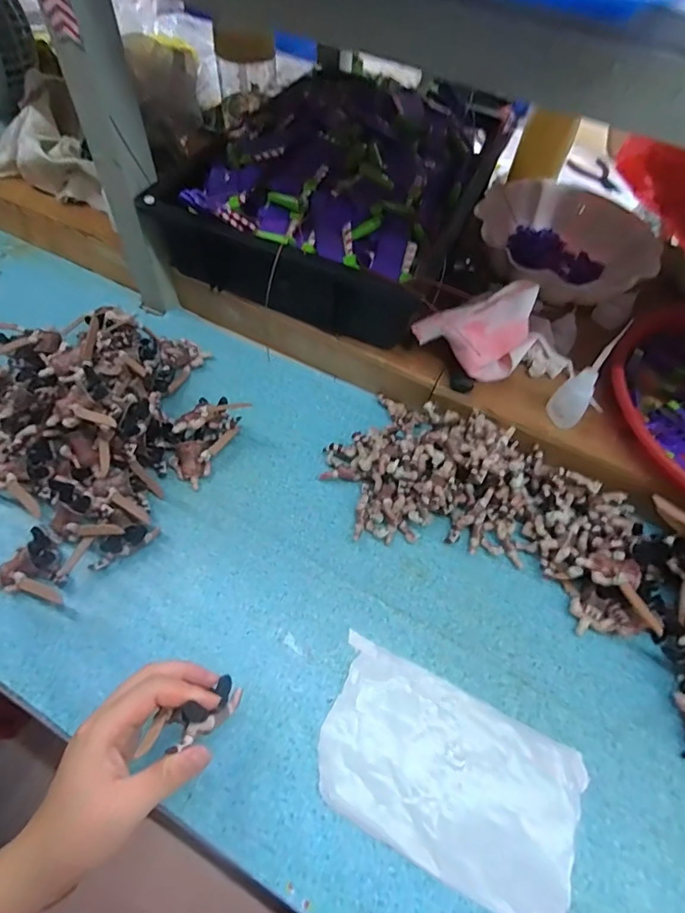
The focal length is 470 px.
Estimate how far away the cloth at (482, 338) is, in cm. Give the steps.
Endpoints: (414, 336), (538, 286)
Actual size: about 13.7 cm
Size in pixels = sqrt((538 - 414)^2 + (336 - 286)^2) = 134 px
Distance = focal length * actual size / size in pixels = 470 * 13.7 / 134 = 48.1 cm
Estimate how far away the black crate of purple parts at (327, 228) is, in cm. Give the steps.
Endpoints: (141, 194), (423, 304)
Actual size: about 36.2 cm
Size in pixels = sqrt((423 - 141)^2 + (304 - 194)^2) = 303 px
Distance = focal length * actual size / size in pixels = 470 * 36.2 / 303 = 56.2 cm
